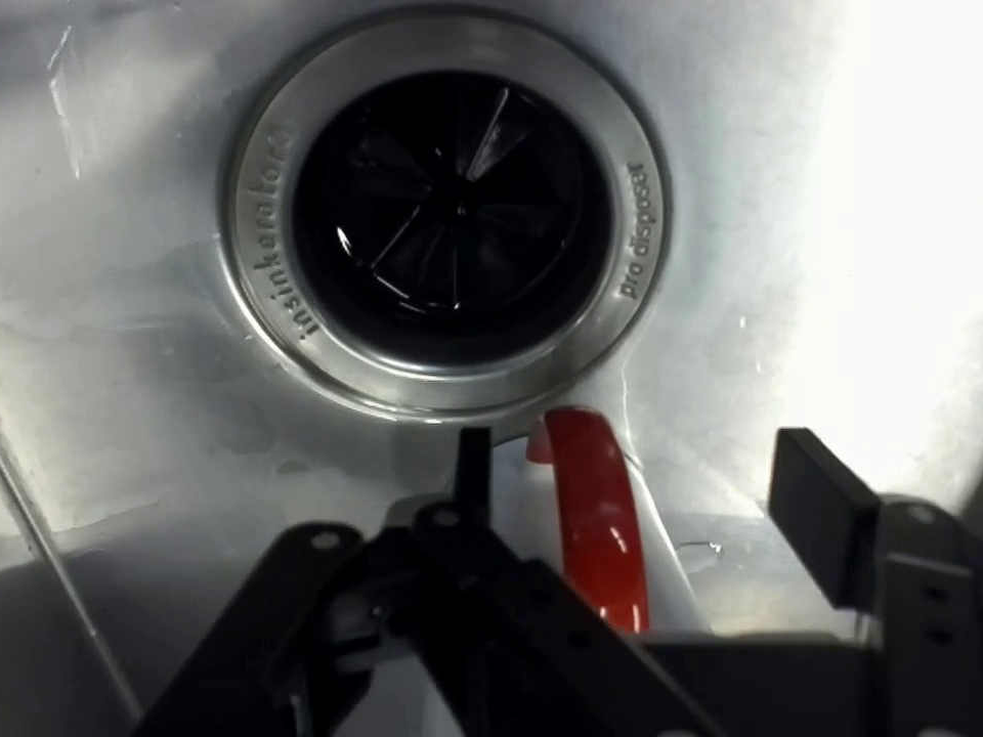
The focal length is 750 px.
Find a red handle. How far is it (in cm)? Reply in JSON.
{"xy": [572, 441], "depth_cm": 17.0}
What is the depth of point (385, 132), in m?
0.198
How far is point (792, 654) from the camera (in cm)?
9.3
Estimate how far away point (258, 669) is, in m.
0.088
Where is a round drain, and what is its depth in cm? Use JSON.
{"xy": [445, 211], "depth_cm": 21.9}
